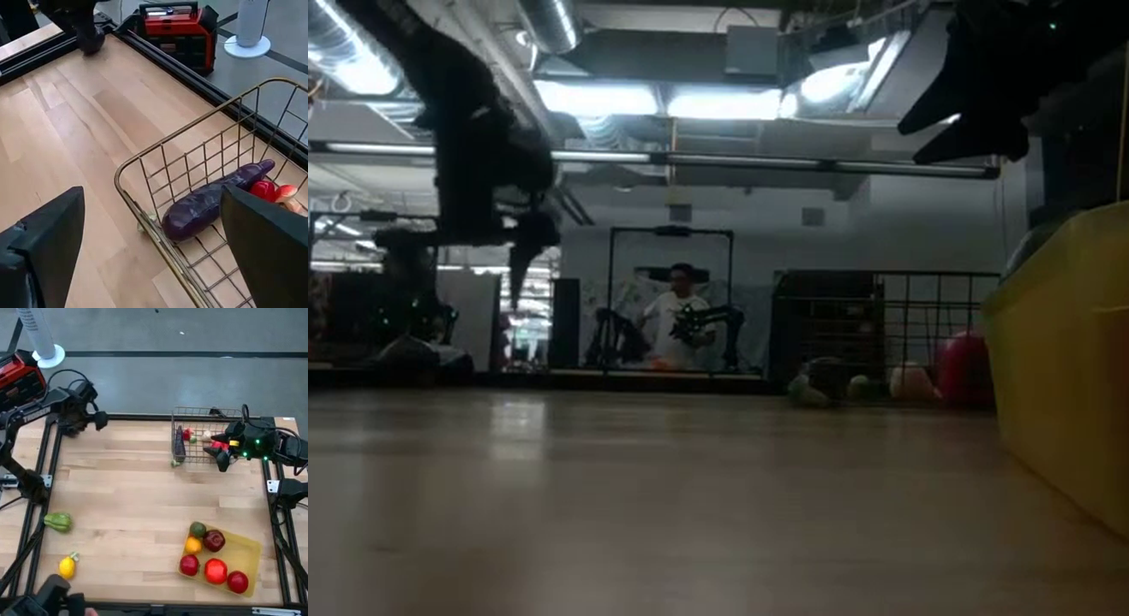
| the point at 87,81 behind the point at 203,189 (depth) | 219 mm |
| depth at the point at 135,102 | 510 mm |
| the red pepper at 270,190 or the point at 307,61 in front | The red pepper at 270,190 |
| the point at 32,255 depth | 60 mm |
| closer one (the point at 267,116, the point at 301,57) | The point at 267,116 |
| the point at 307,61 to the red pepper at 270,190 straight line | 1816 mm |
